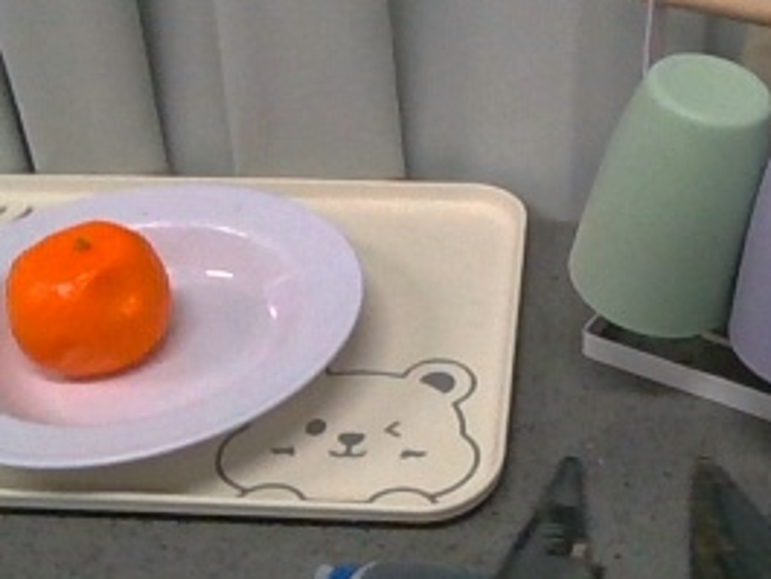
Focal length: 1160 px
How wide does the orange measure in inches? No need to be exact. Number only.
3
